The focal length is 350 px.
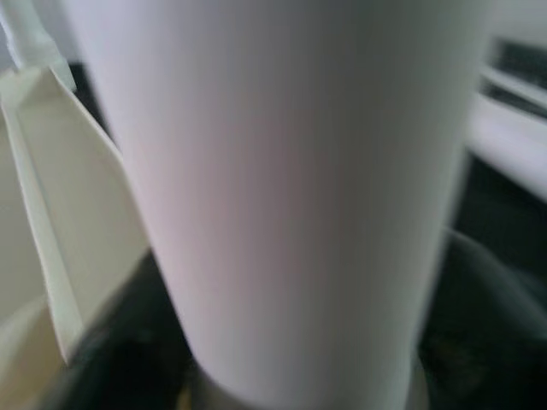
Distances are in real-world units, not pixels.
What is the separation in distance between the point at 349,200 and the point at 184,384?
0.045m

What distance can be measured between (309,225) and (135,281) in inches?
1.31

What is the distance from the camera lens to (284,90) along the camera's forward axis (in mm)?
41

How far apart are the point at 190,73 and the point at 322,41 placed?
1.6 cm

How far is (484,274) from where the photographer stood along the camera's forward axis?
0.203 ft

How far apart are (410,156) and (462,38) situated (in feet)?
0.052

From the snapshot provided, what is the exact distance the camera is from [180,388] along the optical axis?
62 millimetres

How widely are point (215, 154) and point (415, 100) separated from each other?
0.027m

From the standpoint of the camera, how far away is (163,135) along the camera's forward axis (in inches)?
1.89

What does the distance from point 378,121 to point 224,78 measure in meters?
0.020

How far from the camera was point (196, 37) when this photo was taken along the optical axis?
0.129ft

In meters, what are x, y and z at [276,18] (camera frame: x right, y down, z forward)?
(0.000, -0.020, 0.037)

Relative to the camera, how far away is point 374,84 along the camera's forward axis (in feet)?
0.136

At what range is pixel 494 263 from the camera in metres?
0.065

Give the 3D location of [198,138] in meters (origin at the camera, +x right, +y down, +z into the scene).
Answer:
(-0.010, -0.008, 0.046)

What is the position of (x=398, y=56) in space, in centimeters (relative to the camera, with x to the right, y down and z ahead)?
(1.5, -1.7, 4.1)

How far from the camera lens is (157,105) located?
0.046 m

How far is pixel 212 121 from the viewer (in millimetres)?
44
